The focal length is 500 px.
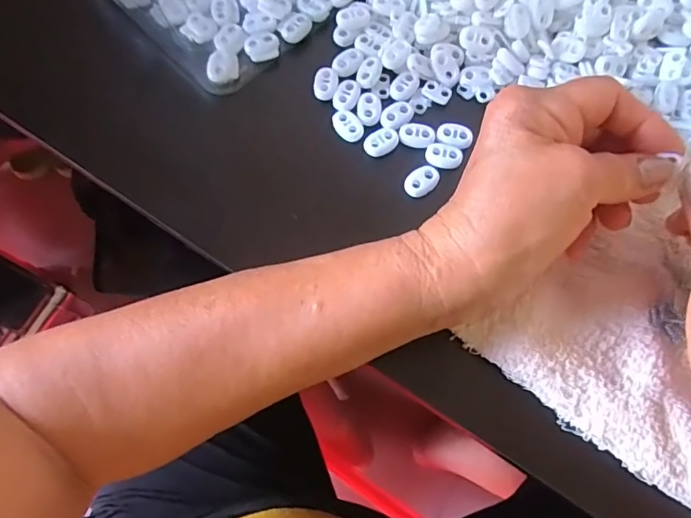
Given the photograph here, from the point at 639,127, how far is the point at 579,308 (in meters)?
0.095

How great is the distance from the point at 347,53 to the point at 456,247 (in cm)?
18.3

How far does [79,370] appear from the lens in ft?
0.743

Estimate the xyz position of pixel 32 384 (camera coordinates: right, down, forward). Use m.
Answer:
(-0.137, 0.055, 0.225)

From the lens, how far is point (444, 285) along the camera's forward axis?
0.216m

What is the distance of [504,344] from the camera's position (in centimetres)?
26.0

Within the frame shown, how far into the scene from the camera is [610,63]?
320mm

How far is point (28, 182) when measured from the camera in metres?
1.186

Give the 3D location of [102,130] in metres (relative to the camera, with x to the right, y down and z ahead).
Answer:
(-0.287, -0.152, 0.617)

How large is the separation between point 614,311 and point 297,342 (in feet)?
0.561

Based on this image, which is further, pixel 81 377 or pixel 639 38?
pixel 639 38

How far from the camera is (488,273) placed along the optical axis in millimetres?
212

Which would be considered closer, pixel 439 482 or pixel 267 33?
pixel 267 33

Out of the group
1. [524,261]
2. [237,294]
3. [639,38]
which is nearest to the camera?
[524,261]

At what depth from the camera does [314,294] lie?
0.743 feet

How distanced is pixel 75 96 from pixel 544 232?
576mm

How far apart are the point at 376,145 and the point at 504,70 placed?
0.097 m

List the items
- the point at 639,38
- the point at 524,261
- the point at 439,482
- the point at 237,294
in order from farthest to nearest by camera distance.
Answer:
the point at 439,482 → the point at 639,38 → the point at 237,294 → the point at 524,261

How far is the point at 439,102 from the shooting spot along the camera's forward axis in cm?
32.7

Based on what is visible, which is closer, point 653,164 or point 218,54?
point 653,164

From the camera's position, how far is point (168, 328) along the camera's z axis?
0.766 feet

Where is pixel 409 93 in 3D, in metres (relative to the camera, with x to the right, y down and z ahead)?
(0.042, -0.106, 0.327)

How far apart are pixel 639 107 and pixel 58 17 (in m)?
0.546
